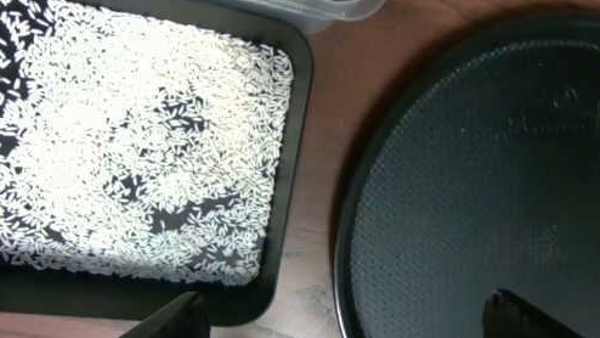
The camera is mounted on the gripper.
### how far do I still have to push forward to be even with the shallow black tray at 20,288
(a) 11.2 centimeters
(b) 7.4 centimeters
(a)

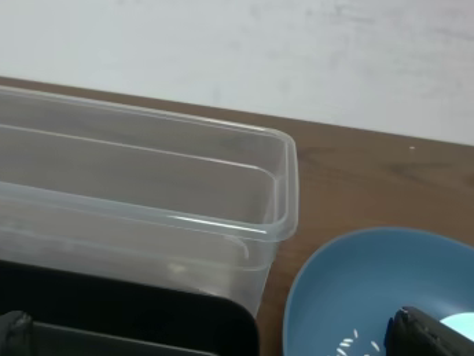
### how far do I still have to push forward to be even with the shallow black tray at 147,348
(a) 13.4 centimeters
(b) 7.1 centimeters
(a)

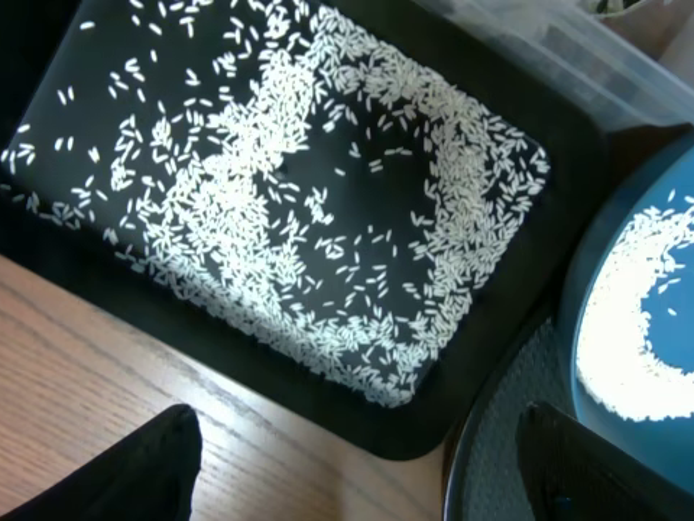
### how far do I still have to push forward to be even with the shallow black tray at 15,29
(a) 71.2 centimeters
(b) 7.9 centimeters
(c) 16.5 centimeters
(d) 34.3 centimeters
(c)

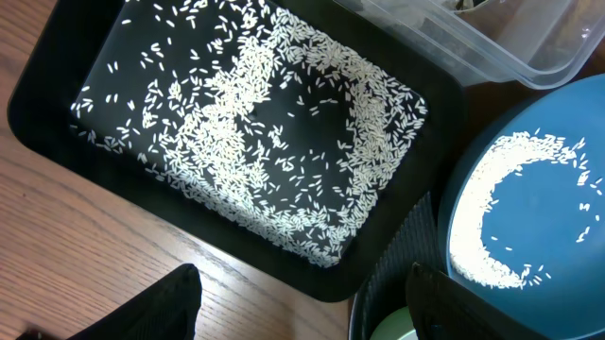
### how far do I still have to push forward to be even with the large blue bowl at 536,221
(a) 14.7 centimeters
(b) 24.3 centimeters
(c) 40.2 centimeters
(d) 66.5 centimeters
(a)

